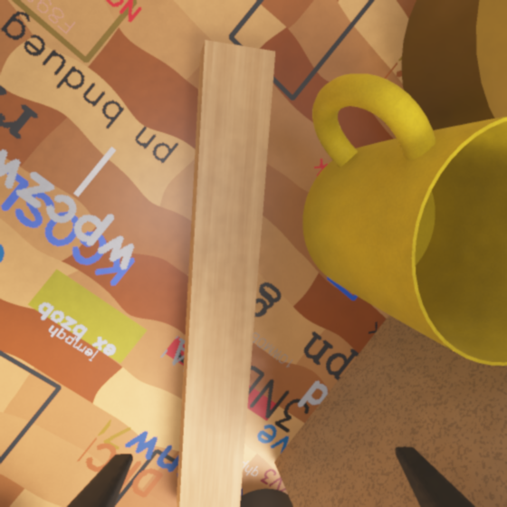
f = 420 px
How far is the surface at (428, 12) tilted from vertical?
0°
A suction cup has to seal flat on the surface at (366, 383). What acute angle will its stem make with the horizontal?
0°
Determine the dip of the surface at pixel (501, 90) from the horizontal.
0°
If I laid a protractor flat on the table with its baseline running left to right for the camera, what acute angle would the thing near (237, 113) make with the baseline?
86°
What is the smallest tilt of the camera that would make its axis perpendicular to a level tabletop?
17°
